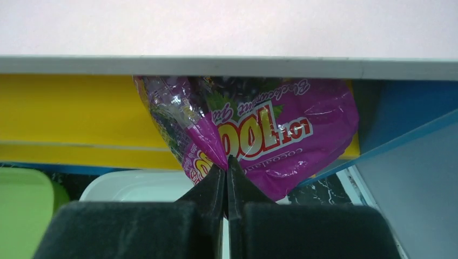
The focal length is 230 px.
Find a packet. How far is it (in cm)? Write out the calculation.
Pixel: (278, 122)
Edges: (162, 136), (350, 141)
Span in pixels = √((350 - 162)² + (141 - 136)²) = 188 px
True span ≈ 13.0 cm
Depth = focal length × true span / span in pixels = 230 × 13.0 / 188 = 15.9 cm
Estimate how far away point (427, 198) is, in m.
0.334
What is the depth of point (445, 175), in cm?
29.1
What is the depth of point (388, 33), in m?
0.075
